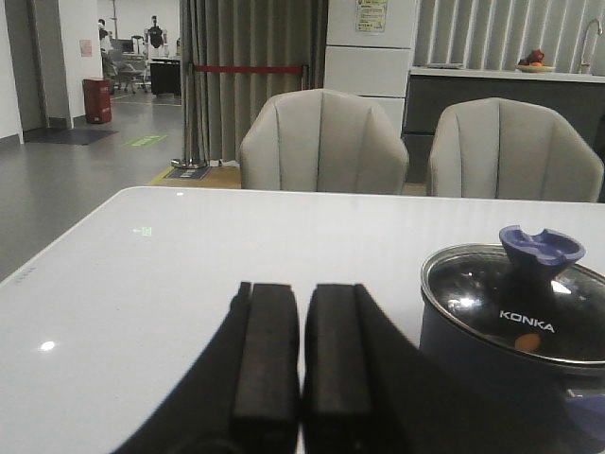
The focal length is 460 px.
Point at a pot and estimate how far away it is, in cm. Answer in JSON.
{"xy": [513, 319], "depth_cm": 33.0}
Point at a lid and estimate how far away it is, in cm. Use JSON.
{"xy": [530, 306], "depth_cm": 34.1}
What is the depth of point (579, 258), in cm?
34.2
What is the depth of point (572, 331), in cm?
31.9
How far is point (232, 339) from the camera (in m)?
0.091
